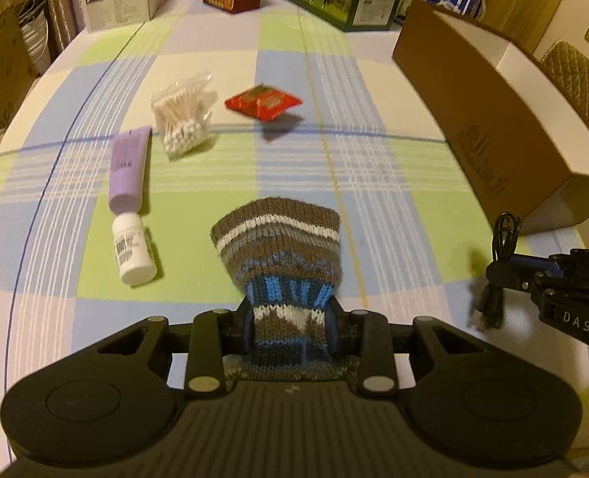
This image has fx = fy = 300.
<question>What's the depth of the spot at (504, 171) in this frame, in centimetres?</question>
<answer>23.9</answer>
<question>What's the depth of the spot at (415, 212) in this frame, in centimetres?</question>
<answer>26.4</answer>
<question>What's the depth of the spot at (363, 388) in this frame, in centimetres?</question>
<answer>6.1</answer>
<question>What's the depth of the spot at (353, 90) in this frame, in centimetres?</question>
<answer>34.3</answer>
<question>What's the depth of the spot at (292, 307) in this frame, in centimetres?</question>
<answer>13.4</answer>
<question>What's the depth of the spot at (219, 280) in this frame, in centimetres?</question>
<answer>20.8</answer>
